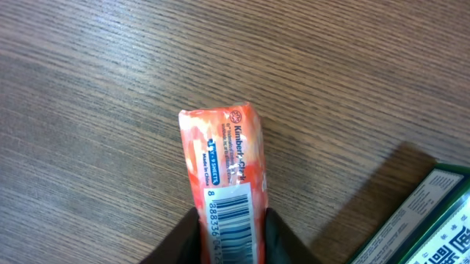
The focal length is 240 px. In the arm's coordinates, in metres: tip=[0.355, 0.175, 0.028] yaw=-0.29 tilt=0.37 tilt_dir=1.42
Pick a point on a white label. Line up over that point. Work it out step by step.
White label: at (441, 180)
Going straight down, the gripper lands at: (232, 218)
Error right in the picture ≈ 0.098 m
Error up in the picture ≈ 0.010 m
Picture right, in the arm's axes = (cos(yaw), sin(yaw)) = (cos(-0.29), sin(-0.29)) = (0.958, -0.286)
Picture up, in the arm's axes = (-sin(yaw), cos(yaw)) = (0.286, 0.958)
Move = error right · picture right + error up · picture up = 0.098 · (0.958, -0.286) + 0.010 · (0.286, 0.958) = (0.097, -0.018) m
Goal = tip + move = (0.355, 0.175) + (0.097, -0.018) = (0.452, 0.157) m
Distance to move = √(0.097² + (-0.018)²) = 0.099 m
Lined up already (within 0.02 m)? 0.099 ≥ 0.02, so no
